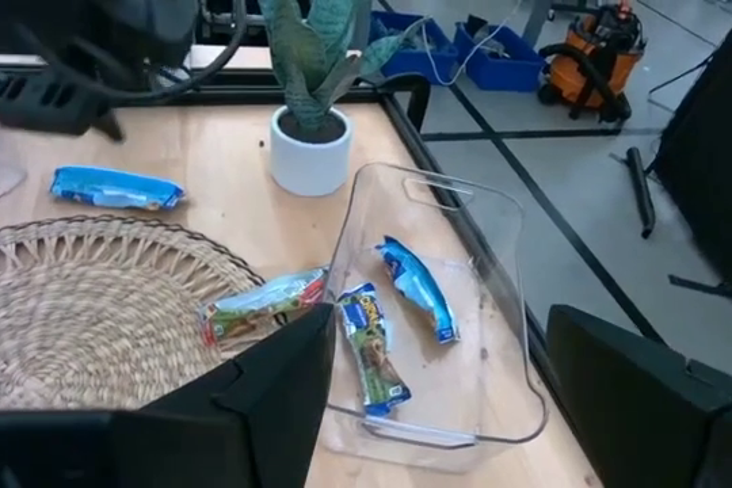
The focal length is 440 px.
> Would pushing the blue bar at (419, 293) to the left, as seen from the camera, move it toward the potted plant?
yes
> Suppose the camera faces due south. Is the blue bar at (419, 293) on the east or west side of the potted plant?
west
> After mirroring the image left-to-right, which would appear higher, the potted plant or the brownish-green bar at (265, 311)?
the potted plant
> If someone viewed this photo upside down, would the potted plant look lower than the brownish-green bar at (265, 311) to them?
yes
